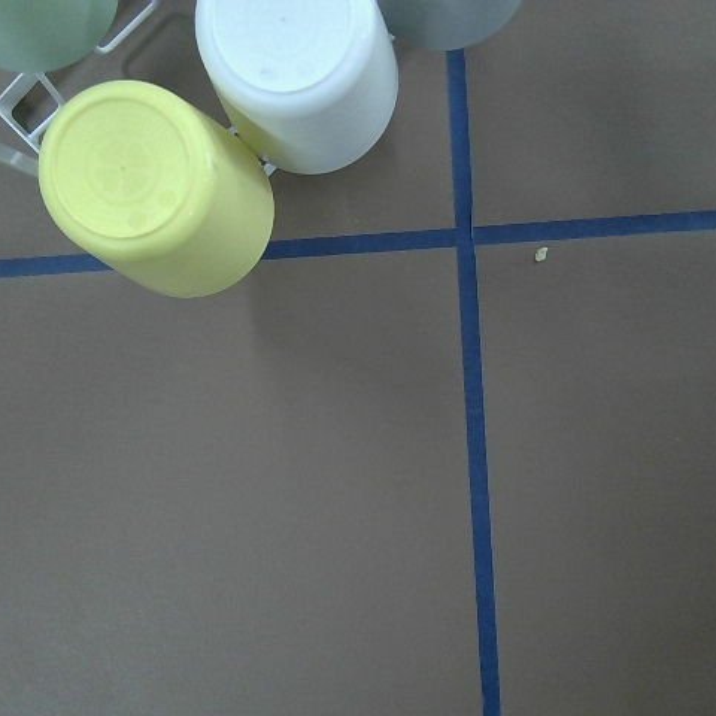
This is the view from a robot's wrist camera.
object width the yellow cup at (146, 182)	5.7 centimeters.
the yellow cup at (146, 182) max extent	9.4 centimeters.
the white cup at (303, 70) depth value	21.8 centimeters.
